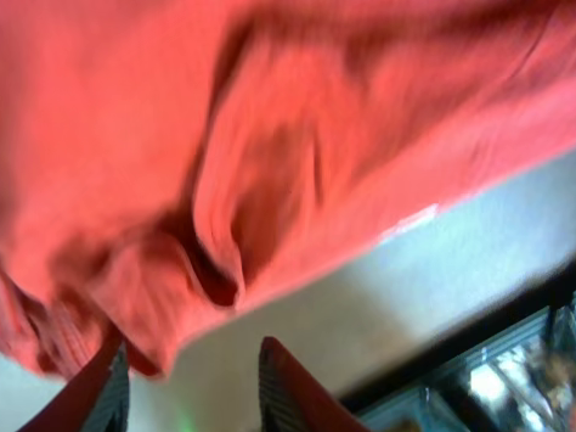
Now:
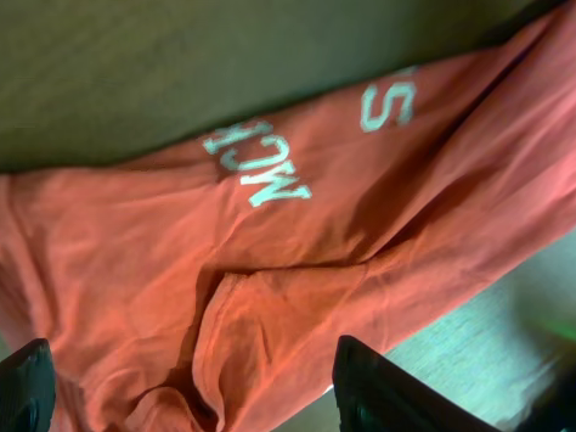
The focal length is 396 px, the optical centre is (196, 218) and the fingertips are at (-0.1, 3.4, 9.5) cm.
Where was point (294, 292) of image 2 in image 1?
[383, 75]
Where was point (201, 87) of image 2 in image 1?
out of view
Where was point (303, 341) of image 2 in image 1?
[379, 173]
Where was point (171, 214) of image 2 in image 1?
out of view
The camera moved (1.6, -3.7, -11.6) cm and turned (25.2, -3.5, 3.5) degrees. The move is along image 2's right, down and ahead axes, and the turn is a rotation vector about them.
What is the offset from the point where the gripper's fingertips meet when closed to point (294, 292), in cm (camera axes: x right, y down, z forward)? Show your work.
Match in image 1: (383, 75)
Lens distortion: small
Without the rotation = (383, 75) rotated by (-25.2, 3.5, -3.5) degrees = (397, 242)
Parallax in x = 397 − 294 = 103 px
Pixels from centre = 397 − 196 = 201 px
Depth = (focal length × move right − pixels from centre × move ahead) / parallax = (396 × 1.6 − 201 × (-11.6)) / 103 = (633.6 − (-2331.6)) / 103 = 2965.2 / 103 = 28.8 cm
Right of the camera = (x − centre x) × depth / focal length = (294 − 196) × 28.8 / 396 = 7.1 cm
Down from the camera = (y − centre y) × depth / focal length = (292 − 218) × 28.8 / 396 = 5.4 cm
From the fingertips = (right, down, depth) − fingertips = (7.1, 5.4, 28.8) − (-0.1, 3.4, 9.5) = (7.2, 2.0, 19.3) cm
Is that point where the fingertips would close? no
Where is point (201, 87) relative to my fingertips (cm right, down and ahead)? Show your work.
Match in image 1: out of view, so can't triangulate
Depth by eye ≈ 24.4 cm
Right of the camera = (x − centre x) × depth / focal length = (201 − 196) × 24.4 / 396 = 0.3 cm
Down from the camera = (y − centre y) × depth / focal length = (87 − 218) × 24.4 / 396 = -8.1 cm
From the fingertips = (right, down, depth) − fingertips = (0.3, -8.1, 24.4) − (-0.1, 3.4, 9.5) = (0.4, -11.5, 14.9) cm
Is that point where the fingertips would close? no
